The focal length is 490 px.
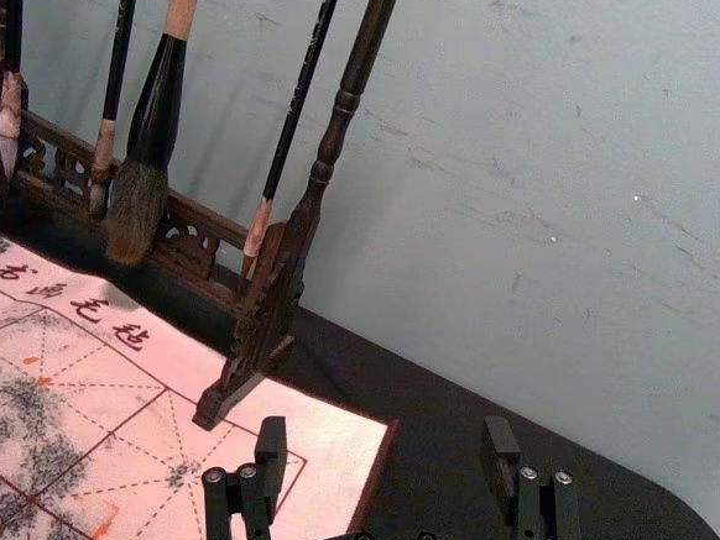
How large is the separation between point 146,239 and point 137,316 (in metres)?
0.07

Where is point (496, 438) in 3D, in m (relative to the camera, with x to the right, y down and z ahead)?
(0.043, 0.053, 0.151)

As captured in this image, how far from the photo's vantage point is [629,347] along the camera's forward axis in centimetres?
38.7

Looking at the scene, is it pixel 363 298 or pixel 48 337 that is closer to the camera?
pixel 48 337

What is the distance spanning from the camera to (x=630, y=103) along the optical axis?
338 mm

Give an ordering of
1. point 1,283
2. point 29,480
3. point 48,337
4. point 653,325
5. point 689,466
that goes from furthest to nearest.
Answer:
point 689,466 > point 653,325 > point 1,283 > point 48,337 > point 29,480

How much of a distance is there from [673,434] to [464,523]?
0.22 m

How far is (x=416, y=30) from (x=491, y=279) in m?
0.20

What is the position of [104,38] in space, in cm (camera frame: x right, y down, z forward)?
(-23.1, -20.9, 44.1)

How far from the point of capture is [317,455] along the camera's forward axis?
0.30m

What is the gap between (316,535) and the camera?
254 millimetres

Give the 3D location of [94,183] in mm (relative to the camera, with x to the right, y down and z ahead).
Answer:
(-176, -58, 323)

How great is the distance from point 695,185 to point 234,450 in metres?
0.36

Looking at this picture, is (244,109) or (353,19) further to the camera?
(244,109)

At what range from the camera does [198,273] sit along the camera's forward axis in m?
0.33

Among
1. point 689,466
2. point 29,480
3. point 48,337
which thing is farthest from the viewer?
point 689,466

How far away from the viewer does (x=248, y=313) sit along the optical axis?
28.2 cm

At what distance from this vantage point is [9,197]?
0.38 meters

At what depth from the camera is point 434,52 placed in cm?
36.0

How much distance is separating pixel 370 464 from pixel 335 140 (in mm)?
199

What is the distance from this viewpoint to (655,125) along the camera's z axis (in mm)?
338

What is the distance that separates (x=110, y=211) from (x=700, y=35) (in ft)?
1.30
